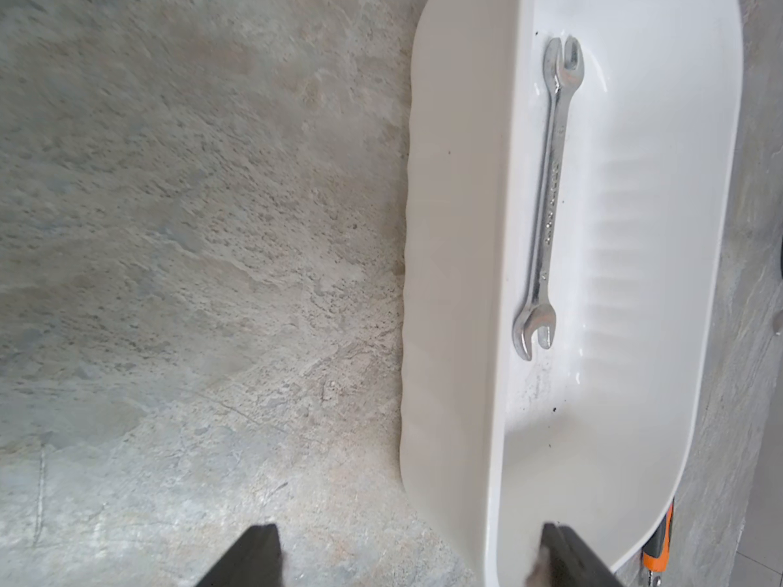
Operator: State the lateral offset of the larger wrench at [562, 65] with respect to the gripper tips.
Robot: About 69 mm right.
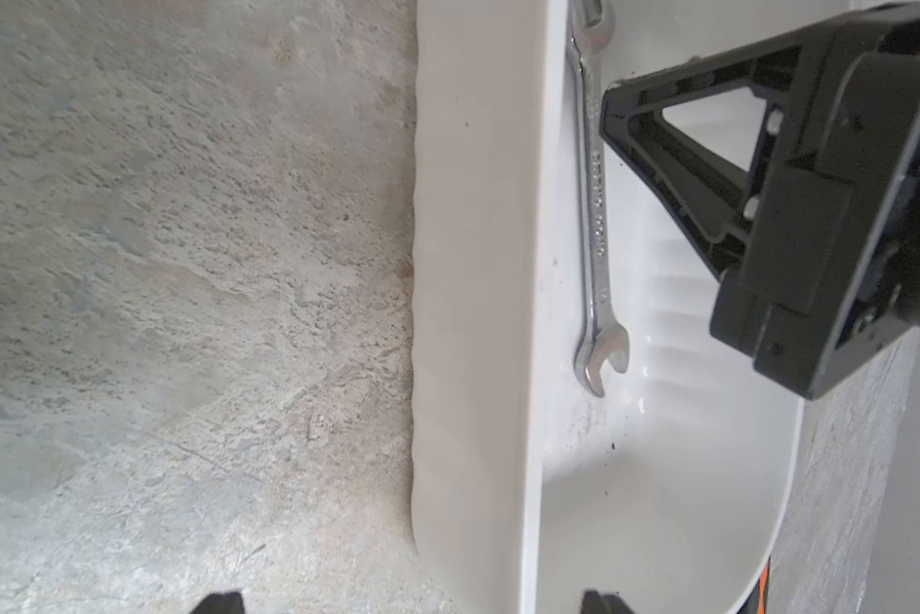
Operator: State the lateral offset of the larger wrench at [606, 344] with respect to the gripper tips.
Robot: About 77 mm right.
